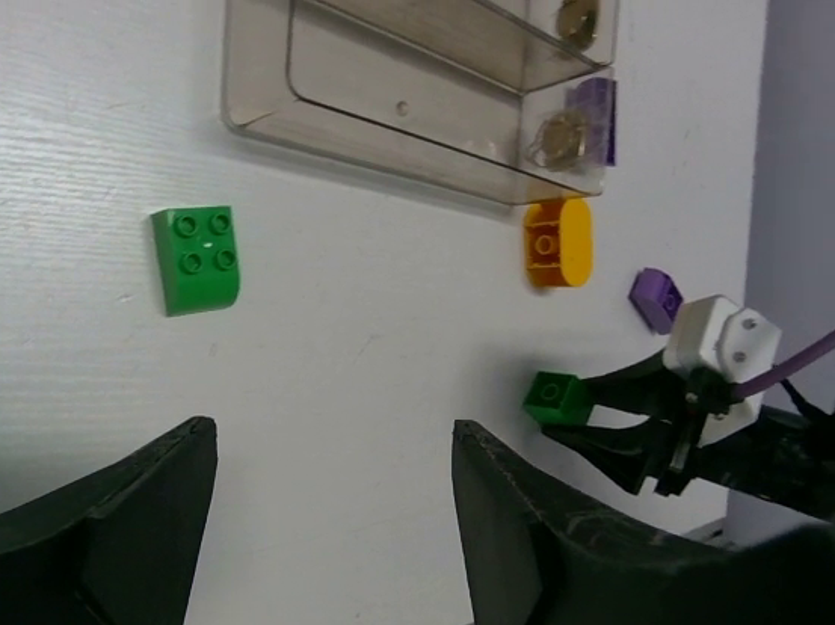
**Lateral offset, tool tip to the small green studded plastic brick located at (194, 237)?**
With respect to the gripper tips, the lateral displacement of the small green studded plastic brick located at (194, 237) is 6.6 cm left.

**How far away does the small green studded plastic brick located at (194, 237) sit from the point where this was shot?**
The range from the camera to the small green studded plastic brick located at (194, 237) is 26.3 cm.

**L/R offset to the green lego located at (556, 400) from the tips?**
The side offset from the fingertips to the green lego located at (556, 400) works out to 15.1 cm right.

**How far ahead, along the approach direction, is the green lego located at (556, 400) from the gripper fingers?**
Along where the gripper points, the separation between its tips and the green lego located at (556, 400) is 16.9 cm.

